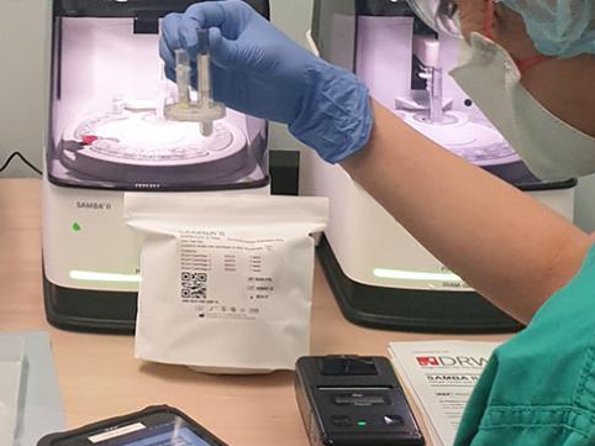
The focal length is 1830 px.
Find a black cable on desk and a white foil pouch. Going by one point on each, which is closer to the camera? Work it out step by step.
Black cable on desk: pixel (4, 167), depth ~ 229.3 cm
White foil pouch: pixel (224, 279), depth ~ 175.8 cm
Depths: 175.8 < 229.3
Closer to the camera: white foil pouch
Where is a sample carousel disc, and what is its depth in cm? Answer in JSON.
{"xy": [152, 152], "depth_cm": 186.5}
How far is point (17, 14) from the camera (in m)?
2.219
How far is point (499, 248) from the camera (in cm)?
163.1
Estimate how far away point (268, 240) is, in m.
1.764
